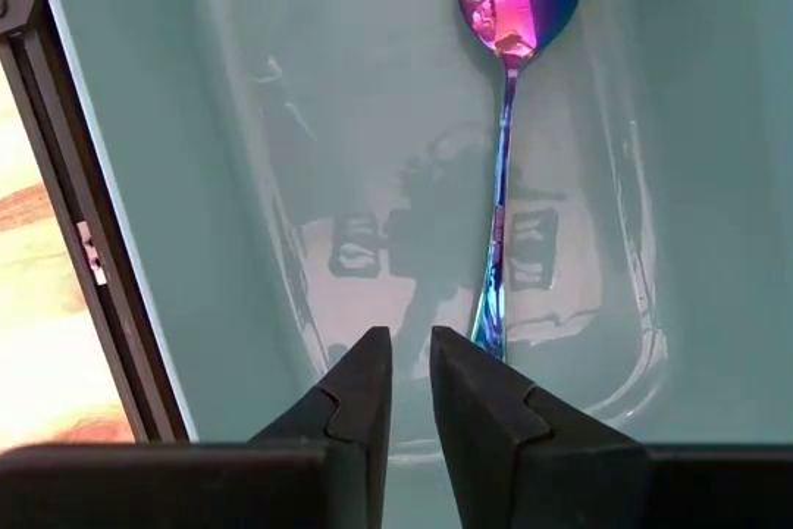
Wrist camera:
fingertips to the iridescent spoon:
0.126 m.
